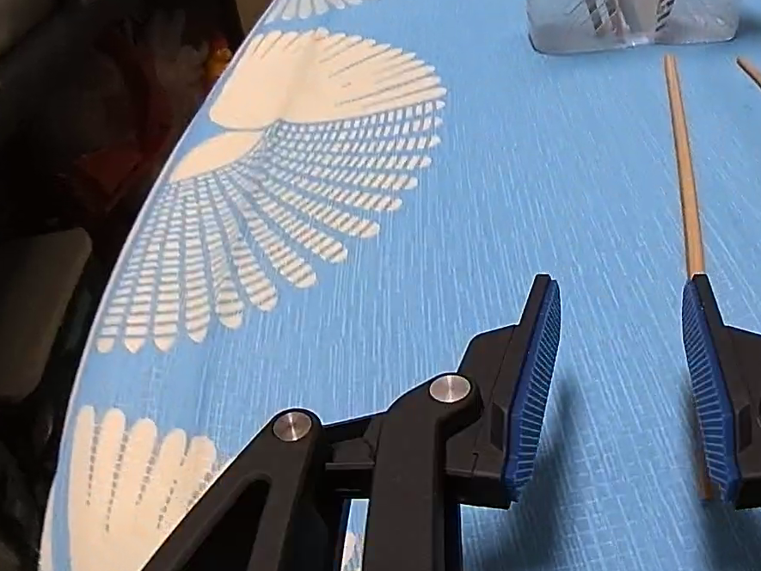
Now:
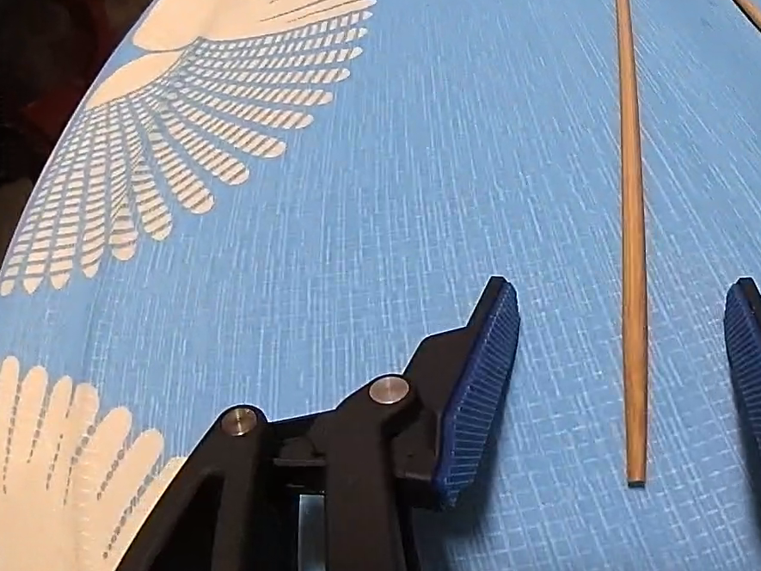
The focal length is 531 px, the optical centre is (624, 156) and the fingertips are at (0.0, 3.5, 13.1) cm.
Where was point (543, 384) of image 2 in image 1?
[625, 420]
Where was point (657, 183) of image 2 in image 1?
[713, 257]
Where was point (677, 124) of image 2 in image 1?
[726, 204]
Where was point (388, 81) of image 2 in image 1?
[468, 168]
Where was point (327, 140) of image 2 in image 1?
[417, 222]
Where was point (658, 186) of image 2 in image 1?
[714, 259]
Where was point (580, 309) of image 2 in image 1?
[654, 359]
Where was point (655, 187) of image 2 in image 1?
[712, 260]
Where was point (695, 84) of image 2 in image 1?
[740, 167]
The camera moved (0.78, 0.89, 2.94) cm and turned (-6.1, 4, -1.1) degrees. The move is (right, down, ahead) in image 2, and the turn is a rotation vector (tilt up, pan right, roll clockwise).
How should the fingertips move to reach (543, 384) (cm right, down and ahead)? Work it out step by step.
Match in image 1: (625, 420)
Lens distortion: too large to triangulate
Estimated depth: about 11.1 cm
Right of the camera: about -1.8 cm
Down from the camera: about 5.2 cm
Offset = (right, down, depth) - fingertips = (-1.8, 5.2, 11.1) - (0.0, 3.5, 13.1) = (-1.8, 1.7, -2.0) cm
Between the fingers? maybe
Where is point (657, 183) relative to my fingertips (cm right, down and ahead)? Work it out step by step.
Match in image 1: (713, 257)
Lens distortion: too large to triangulate
Estimated depth: about 16.1 cm
Right of the camera = (x - centre x) * depth / focal length = (657 - 624) * 16.1 / 531 = 1.0 cm
Down from the camera = (y - centre y) * depth / focal length = (183 - 156) * 16.1 / 531 = 0.8 cm
Offset = (right, down, depth) - fingertips = (1.0, 0.8, 16.1) - (0.0, 3.5, 13.1) = (1.0, -2.7, 3.0) cm
Between the fingers? no
